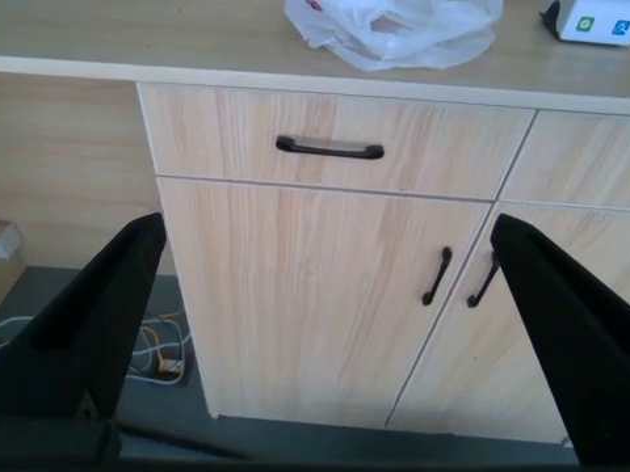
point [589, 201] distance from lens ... 57.2 cm.
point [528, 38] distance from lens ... 59.5 cm.
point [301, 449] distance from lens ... 106.6 cm.
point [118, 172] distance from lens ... 114.9 cm.
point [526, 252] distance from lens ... 11.7 cm.
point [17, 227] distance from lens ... 130.9 cm.
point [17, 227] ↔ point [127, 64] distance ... 112.3 cm.
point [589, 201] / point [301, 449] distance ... 85.3 cm.
